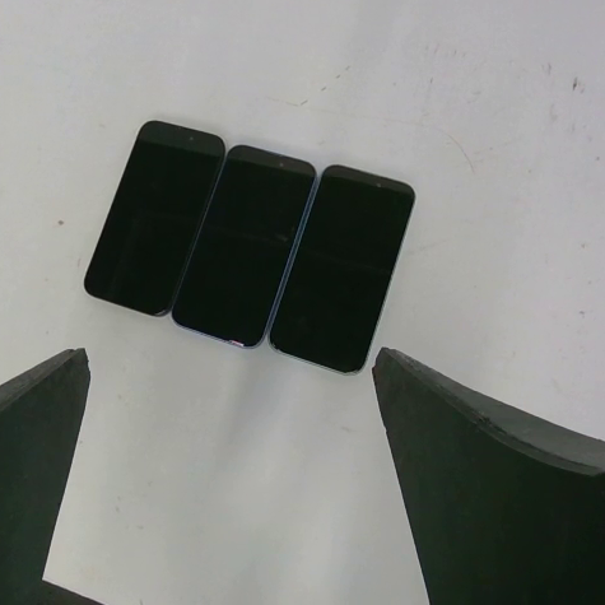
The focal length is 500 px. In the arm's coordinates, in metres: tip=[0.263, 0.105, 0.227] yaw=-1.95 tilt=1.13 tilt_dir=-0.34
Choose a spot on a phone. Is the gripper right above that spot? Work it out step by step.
Phone: at (175, 162)
Going straight down, the gripper lands at: (262, 396)
Gap right in the image: about -0.063 m
Gap up in the image: about 0.178 m
Image right, in the arm's axes = (cos(yaw), sin(yaw)) = (cos(-1.95), sin(-1.95)) = (-0.370, -0.929)
Image up, in the arm's axes = (-sin(yaw), cos(yaw)) = (0.929, -0.370)
Move = gap right * image right + gap up * image up = -0.063 * (-0.370, -0.929) + 0.178 * (0.929, -0.370) = (0.189, -0.007) m
Goal = tip + move = (0.263, 0.105) + (0.189, -0.007) = (0.452, 0.098) m
Distance to move = sqrt(0.189^2 + (-0.007)^2) = 0.189 m
Lined up (within 0.02 m)? 0.189 >= 0.02, so no
